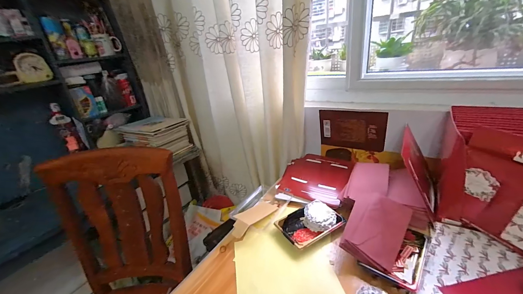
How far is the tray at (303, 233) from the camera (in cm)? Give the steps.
Endpoints: (285, 237), (334, 210)
Real size ≈ 15.2 cm
Size in the image = √((334 − 285)² + (237 − 210)²) = 56 px
Focal length ≈ 220 px
Distance = focal length × real size ÷ size in the image = 220 × 15.2 ÷ 56 = 59.7 cm
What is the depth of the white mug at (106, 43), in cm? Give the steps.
Endpoints: (95, 44), (122, 44)
Real size ≈ 13.4 cm
Size in the image = 122 − 95 = 27 px
Distance = focal length × real size ÷ size in the image = 220 × 13.4 ÷ 27 = 109.2 cm
